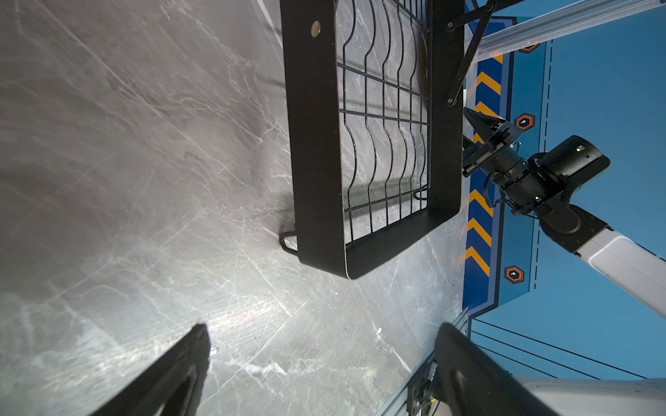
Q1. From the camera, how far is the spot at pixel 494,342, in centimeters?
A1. Somewhere near 68.1 centimeters.

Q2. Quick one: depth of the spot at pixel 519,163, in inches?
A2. Approximately 16.1 inches.

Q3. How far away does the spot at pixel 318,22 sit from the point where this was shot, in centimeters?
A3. About 14.1 centimeters.

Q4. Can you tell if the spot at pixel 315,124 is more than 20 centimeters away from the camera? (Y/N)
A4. N.

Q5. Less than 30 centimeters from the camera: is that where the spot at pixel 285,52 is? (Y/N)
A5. Y.

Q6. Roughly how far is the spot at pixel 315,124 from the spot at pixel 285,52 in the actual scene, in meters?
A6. 0.057 meters or so.

